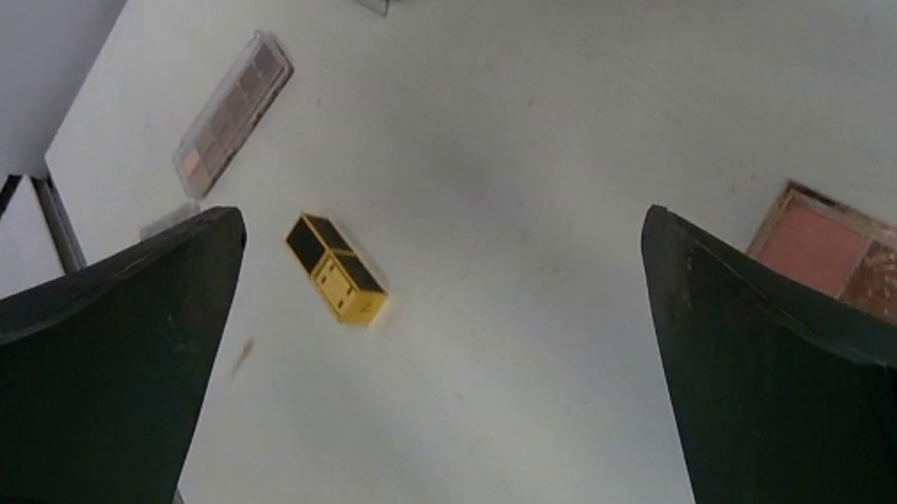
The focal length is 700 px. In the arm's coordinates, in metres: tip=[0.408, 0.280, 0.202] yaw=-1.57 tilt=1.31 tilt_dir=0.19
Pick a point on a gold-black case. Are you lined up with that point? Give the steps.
Gold-black case: at (334, 267)
Going straight down, the gripper lands at: (710, 315)
Gap right in the image ~ -0.202 m
Gap up in the image ~ 0.039 m
Image right, in the arm's axes = (cos(yaw), sin(yaw)) = (cos(-1.57), sin(-1.57)) = (0.001, -1.000)
Image up, in the arm's axes = (-sin(yaw), cos(yaw)) = (1.000, 0.001)
Move = gap right * image right + gap up * image up = -0.202 * (0.001, -1.000) + 0.039 * (1.000, 0.001) = (0.039, 0.202) m
New position = tip + move = (0.408, 0.280) + (0.039, 0.202) = (0.447, 0.482) m
Length of the move = sqrt(0.039**2 + 0.202**2) = 0.206 m
Lined up (within 0.02 m)? 0.206 >= 0.02, so no
